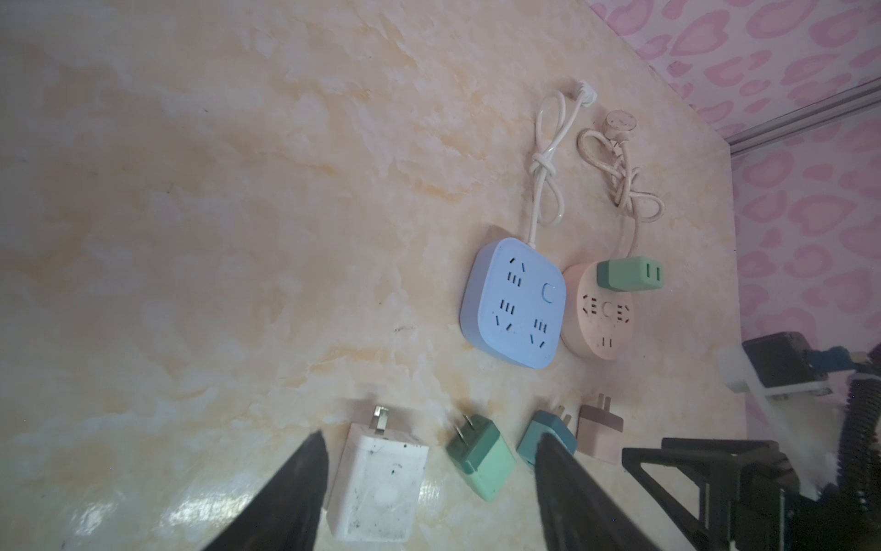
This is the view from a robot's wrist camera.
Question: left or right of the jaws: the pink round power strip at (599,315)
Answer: right

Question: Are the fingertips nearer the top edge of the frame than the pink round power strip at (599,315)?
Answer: no

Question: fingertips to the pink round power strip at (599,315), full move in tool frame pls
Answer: right 186 mm / down 95 mm / forward 212 mm

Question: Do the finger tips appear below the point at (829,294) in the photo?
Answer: yes

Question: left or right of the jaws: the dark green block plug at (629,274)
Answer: right

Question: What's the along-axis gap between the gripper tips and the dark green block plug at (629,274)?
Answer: ~209 mm

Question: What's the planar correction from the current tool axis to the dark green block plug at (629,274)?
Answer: right 202 mm / down 48 mm

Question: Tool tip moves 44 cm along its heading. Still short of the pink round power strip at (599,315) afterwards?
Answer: no

